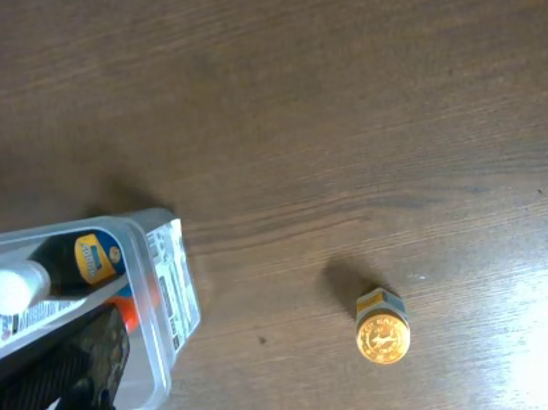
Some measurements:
In the direction the fingers point, how far is the container at (x=146, y=230) ahead of the jaws?
=> The forward distance from the fingertips along the approach axis to the container at (x=146, y=230) is 7.2 inches.
How much more must the gripper move forward for its fingers to be level with the white cap?
=> Looking down the gripper's axis, the fingertips are behind the white cap by 5.1 inches.
Which way should the end effector shift to line up with the container at (x=146, y=230), left or right?
=> In the photo, the container at (x=146, y=230) is found to the left of the gripper.
Align with the white cap: left or right?
=> Compared with the jaws, the white cap is off to the left.
